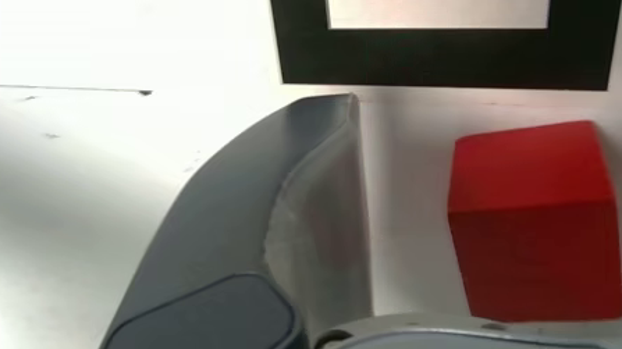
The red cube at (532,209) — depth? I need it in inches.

5.3 in.

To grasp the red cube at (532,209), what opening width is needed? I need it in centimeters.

4.0 cm.

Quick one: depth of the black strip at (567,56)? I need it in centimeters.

15.1 cm.

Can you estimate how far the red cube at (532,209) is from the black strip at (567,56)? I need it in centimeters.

4.7 cm.

